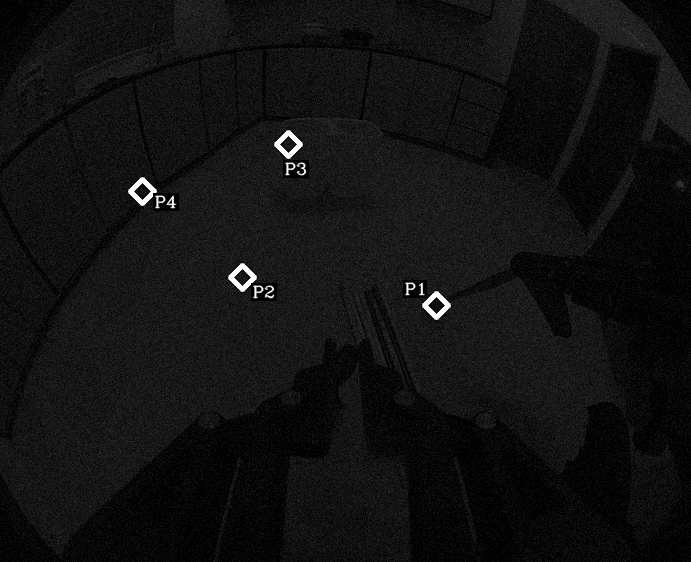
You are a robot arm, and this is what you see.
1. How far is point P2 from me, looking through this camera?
Around 313 mm
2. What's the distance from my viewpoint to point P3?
Around 339 mm
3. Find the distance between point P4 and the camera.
Around 1110 mm
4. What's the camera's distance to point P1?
Around 303 mm
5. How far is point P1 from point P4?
Around 1604 mm
